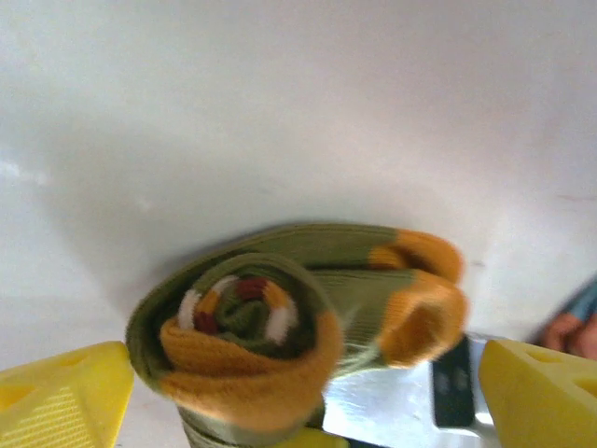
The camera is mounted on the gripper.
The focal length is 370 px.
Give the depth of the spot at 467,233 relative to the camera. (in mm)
163 millimetres
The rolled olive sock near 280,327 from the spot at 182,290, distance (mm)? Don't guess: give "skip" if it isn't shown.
37 millimetres
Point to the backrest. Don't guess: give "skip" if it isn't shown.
skip
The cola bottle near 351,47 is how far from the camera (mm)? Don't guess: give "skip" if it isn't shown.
skip
